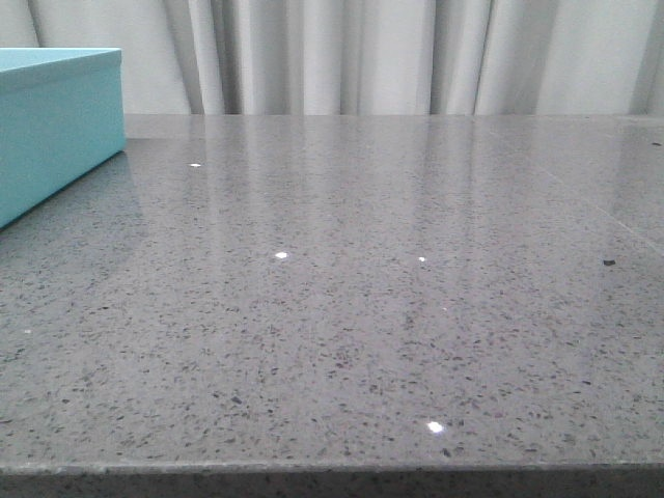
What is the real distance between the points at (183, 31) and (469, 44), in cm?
42.6
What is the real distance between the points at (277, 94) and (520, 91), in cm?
37.1
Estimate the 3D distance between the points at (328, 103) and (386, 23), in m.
0.137
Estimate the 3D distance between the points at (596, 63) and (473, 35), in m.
0.198
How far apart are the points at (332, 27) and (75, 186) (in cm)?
43.3
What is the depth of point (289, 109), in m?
0.850
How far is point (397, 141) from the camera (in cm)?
76.7
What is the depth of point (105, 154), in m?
0.495
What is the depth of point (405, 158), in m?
0.770
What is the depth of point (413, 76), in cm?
72.7
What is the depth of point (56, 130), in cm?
40.4
